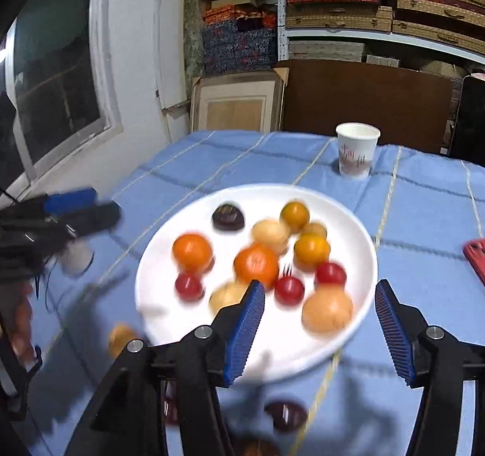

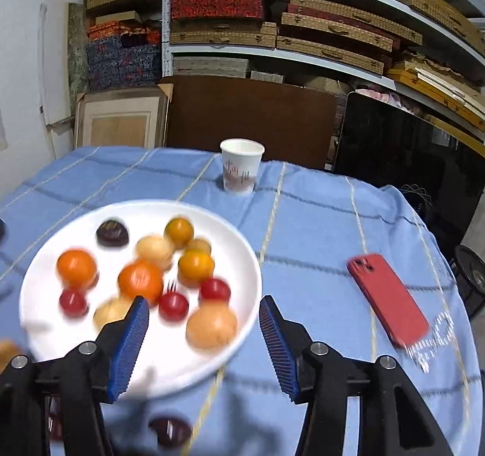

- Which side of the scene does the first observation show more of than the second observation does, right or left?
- Left.
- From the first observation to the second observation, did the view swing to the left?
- No.
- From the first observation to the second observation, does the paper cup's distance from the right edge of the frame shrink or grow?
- Grow.
